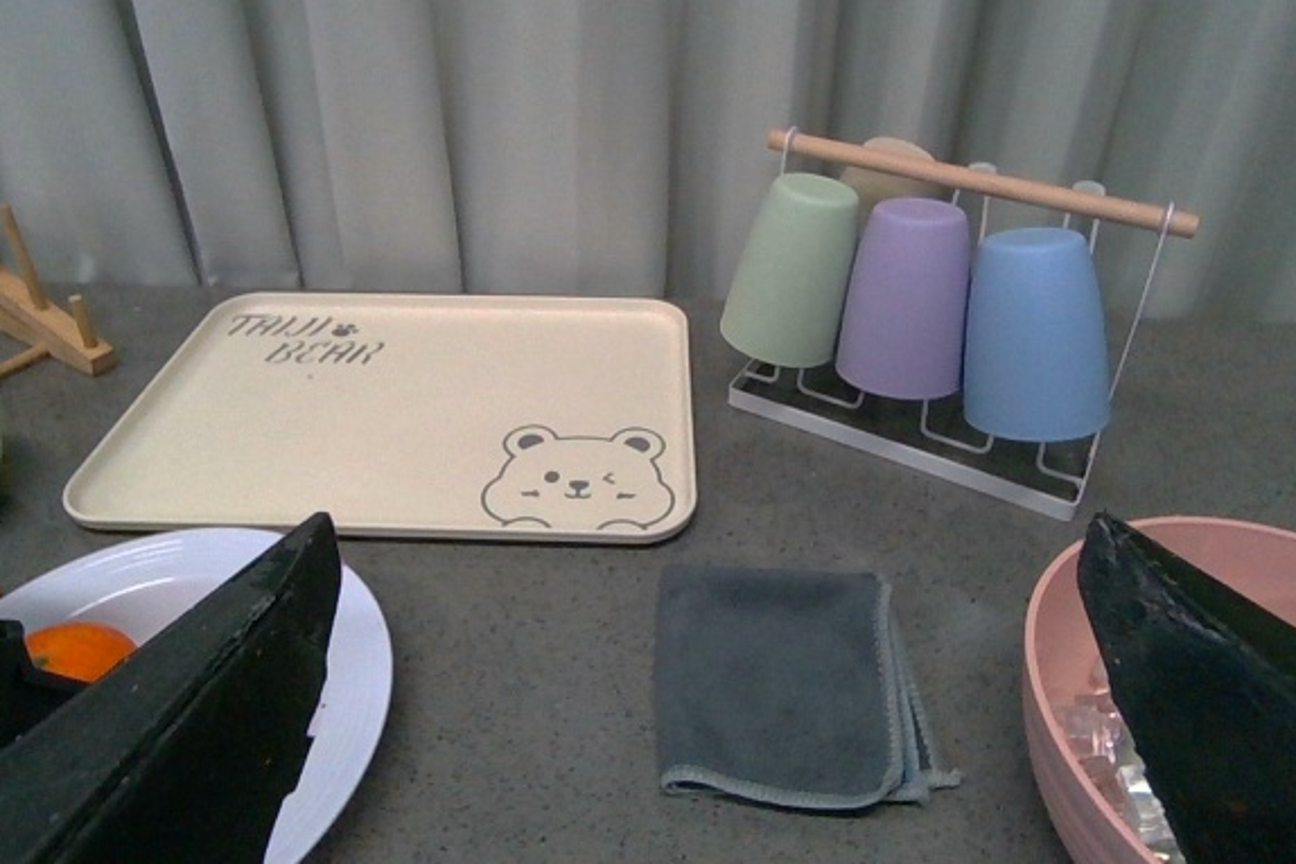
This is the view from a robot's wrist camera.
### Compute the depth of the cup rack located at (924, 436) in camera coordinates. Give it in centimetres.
Approx. 59.9 centimetres.

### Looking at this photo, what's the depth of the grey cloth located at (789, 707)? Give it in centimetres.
Approx. 41.6 centimetres.

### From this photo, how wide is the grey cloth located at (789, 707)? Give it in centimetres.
Approx. 12.3 centimetres.

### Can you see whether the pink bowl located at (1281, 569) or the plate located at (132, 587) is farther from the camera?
The plate.

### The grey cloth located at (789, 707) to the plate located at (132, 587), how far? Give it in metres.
Approx. 0.330 metres.

